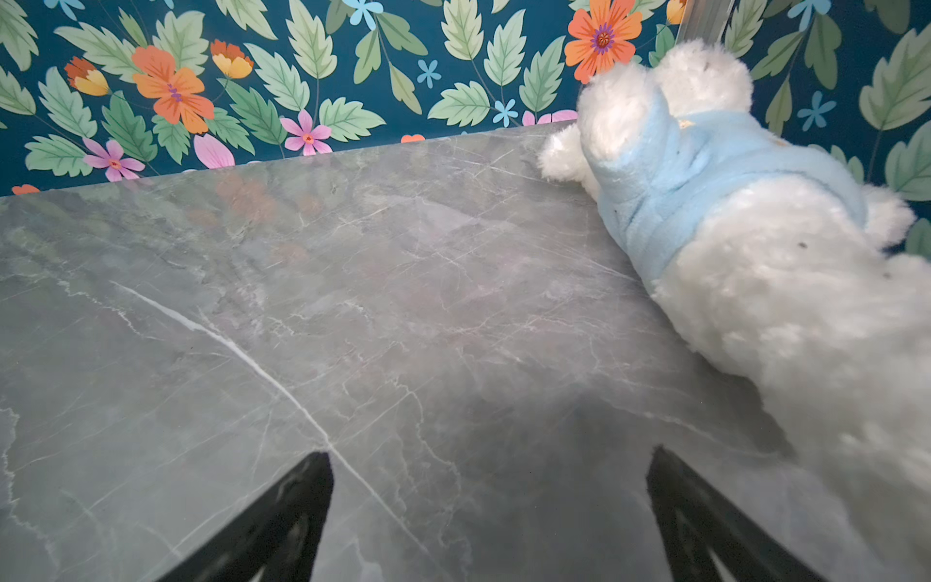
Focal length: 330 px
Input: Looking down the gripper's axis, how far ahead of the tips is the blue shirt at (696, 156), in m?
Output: About 0.106 metres along the axis.
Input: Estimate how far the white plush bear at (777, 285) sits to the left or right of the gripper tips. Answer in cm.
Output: 10.8 centimetres right, approximately.
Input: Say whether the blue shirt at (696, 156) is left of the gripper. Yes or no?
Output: No.
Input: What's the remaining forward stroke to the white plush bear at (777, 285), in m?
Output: 0.044 metres from the fingertips.
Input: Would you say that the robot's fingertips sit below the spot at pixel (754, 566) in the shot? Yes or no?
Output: No.
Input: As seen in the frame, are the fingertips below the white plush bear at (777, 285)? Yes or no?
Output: Yes.
